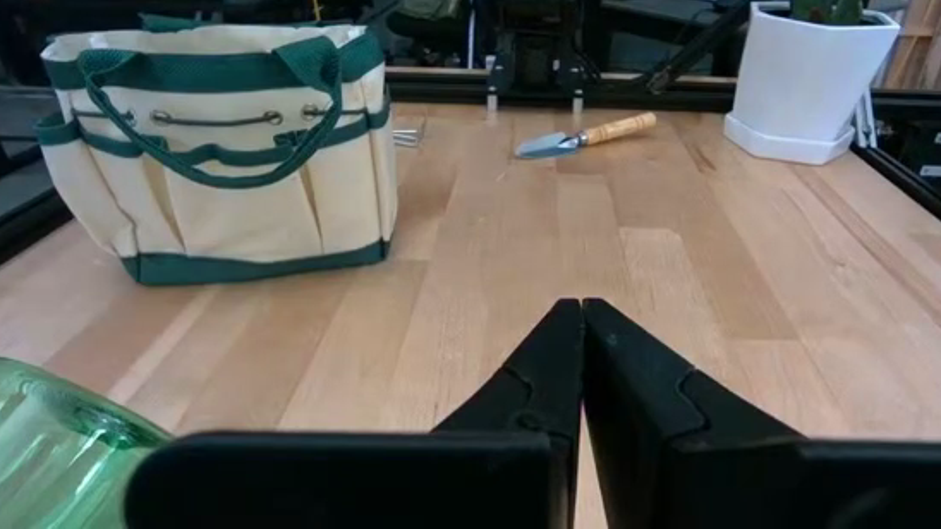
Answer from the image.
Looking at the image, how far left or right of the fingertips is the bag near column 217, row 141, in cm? 18.3 to the left
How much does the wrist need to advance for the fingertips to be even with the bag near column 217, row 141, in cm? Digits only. 20.9
